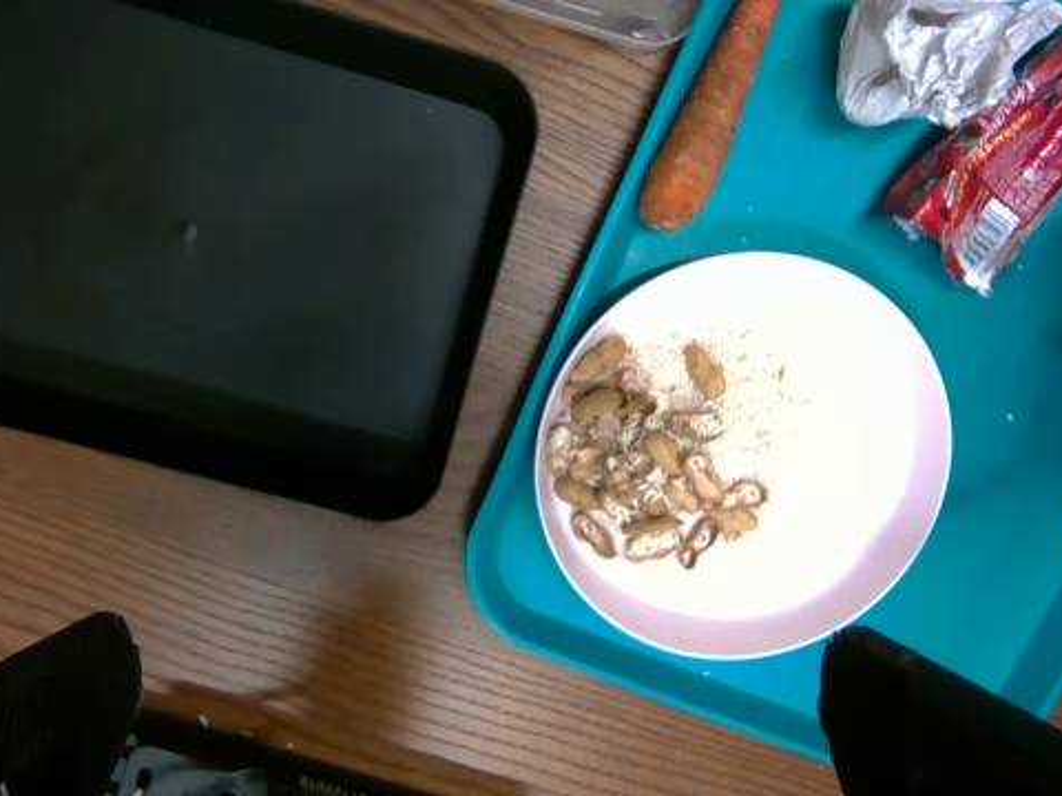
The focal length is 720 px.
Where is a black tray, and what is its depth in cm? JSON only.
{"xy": [149, 206], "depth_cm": 30.5}
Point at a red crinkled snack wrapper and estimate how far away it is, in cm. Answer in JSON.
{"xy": [974, 197], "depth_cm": 29.1}
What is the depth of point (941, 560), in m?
0.35
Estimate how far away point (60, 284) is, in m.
0.31
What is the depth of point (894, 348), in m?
0.32
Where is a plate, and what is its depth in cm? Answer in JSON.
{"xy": [846, 452], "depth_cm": 33.1}
